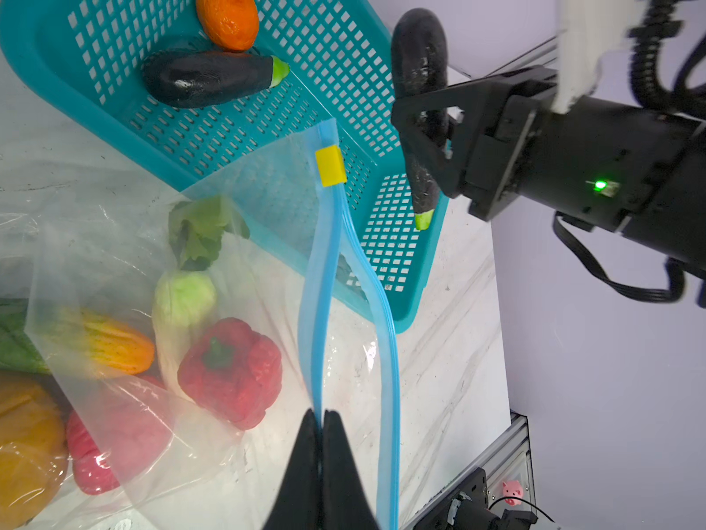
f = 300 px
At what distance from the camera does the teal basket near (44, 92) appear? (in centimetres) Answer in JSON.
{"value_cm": 13.4}

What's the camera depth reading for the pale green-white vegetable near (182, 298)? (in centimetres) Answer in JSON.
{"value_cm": 21.7}

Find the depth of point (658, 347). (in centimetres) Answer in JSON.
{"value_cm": 57.2}

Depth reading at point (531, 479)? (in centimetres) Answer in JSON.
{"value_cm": 73.6}

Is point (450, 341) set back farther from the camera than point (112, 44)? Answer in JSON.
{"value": true}

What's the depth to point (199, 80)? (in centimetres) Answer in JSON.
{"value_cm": 25.1}

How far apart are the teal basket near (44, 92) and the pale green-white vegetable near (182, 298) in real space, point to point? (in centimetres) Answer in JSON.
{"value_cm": 13.7}

